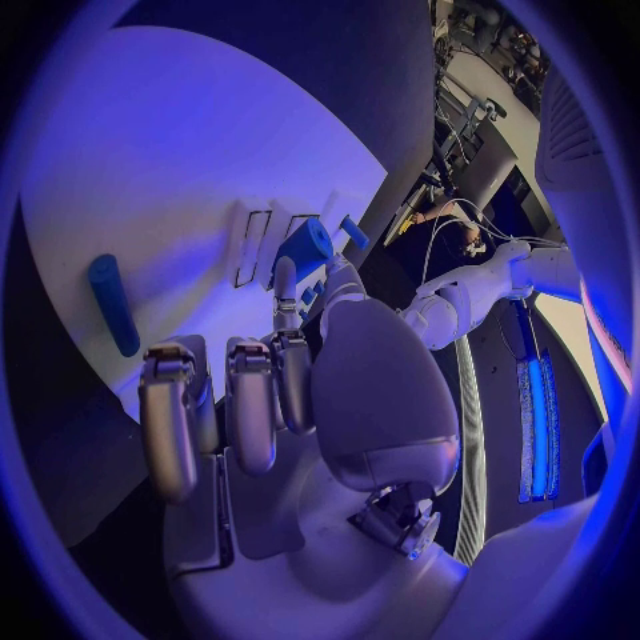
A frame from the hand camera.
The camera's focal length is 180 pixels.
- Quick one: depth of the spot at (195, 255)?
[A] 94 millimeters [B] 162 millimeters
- A
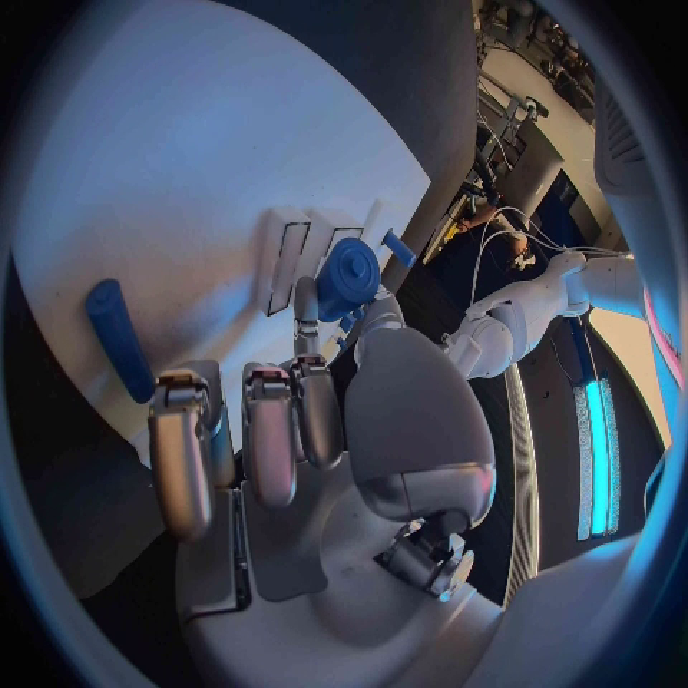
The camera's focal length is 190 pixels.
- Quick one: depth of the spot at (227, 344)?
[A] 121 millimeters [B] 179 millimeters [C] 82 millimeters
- A
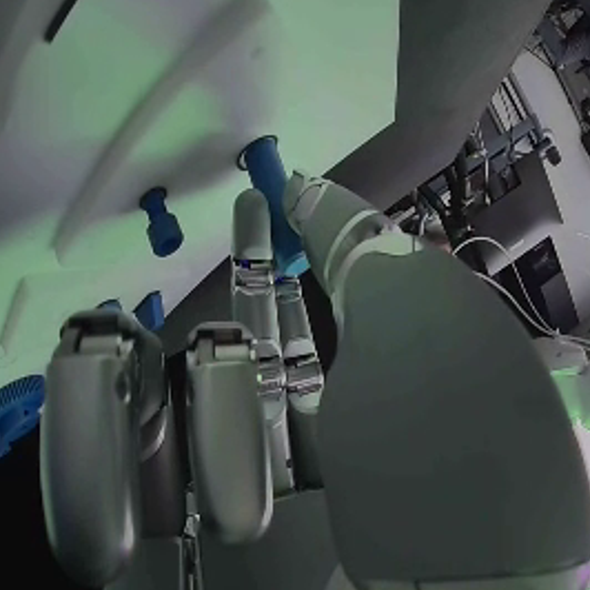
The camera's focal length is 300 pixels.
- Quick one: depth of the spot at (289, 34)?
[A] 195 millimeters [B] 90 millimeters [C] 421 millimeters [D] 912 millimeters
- B
